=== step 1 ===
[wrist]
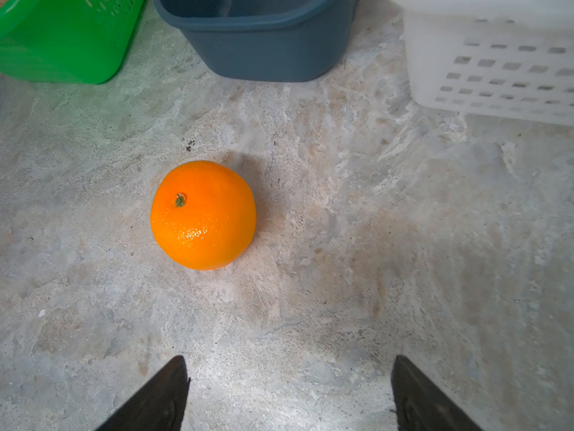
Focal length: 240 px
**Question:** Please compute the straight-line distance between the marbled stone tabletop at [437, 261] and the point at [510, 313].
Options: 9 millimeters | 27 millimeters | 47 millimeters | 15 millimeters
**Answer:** 47 millimeters

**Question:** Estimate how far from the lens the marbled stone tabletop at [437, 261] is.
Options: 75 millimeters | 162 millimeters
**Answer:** 162 millimeters

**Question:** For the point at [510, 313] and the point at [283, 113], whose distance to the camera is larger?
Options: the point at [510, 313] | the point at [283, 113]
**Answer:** the point at [283, 113]

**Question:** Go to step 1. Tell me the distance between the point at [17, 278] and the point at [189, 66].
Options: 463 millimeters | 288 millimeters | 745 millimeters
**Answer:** 288 millimeters

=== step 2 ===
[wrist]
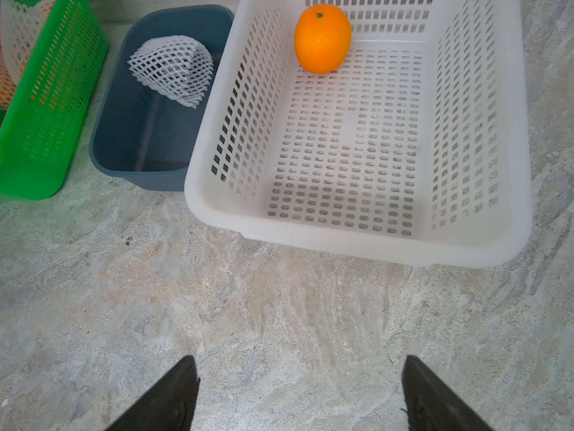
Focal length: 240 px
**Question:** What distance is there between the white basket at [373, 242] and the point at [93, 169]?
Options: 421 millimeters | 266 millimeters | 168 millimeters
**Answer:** 421 millimeters

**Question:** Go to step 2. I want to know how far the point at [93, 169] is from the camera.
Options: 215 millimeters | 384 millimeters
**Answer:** 384 millimeters

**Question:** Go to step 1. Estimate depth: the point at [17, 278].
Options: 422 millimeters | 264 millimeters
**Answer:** 264 millimeters

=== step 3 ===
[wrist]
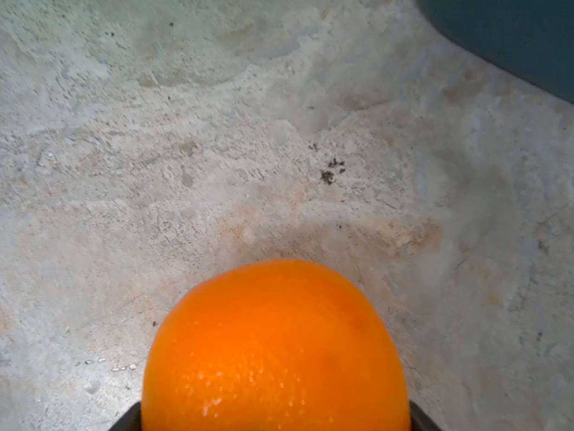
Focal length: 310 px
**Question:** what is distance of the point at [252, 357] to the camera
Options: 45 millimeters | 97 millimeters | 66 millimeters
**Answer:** 66 millimeters

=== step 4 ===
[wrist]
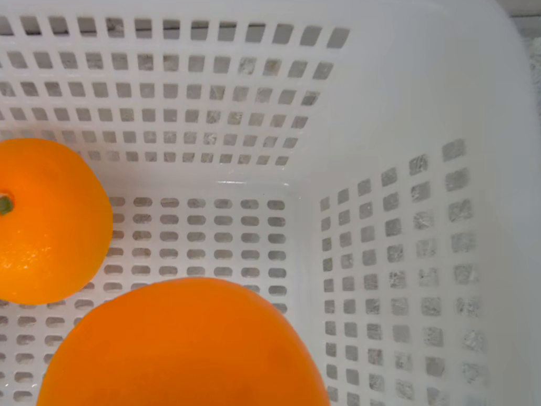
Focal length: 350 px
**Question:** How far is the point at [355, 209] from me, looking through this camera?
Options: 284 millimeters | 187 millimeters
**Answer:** 187 millimeters

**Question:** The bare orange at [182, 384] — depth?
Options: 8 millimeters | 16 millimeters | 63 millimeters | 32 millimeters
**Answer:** 63 millimeters

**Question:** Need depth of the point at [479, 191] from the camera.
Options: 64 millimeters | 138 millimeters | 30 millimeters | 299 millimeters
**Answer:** 138 millimeters

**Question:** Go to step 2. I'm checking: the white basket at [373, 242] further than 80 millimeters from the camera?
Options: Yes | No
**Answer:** Yes

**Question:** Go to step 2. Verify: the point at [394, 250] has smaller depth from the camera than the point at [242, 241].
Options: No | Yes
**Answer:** Yes

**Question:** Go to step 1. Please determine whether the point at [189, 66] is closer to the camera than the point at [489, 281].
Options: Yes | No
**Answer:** No

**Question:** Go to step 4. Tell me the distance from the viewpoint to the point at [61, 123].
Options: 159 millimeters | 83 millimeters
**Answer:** 159 millimeters

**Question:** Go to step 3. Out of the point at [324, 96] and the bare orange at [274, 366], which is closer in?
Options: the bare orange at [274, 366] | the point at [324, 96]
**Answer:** the bare orange at [274, 366]

